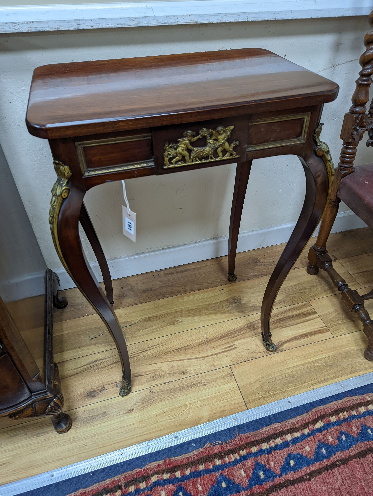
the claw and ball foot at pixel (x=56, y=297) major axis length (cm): 9.6
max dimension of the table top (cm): 47.1
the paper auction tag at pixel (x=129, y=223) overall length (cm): 7.4
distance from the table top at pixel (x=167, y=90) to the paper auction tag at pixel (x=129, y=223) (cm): 26.3
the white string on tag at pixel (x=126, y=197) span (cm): 6.8
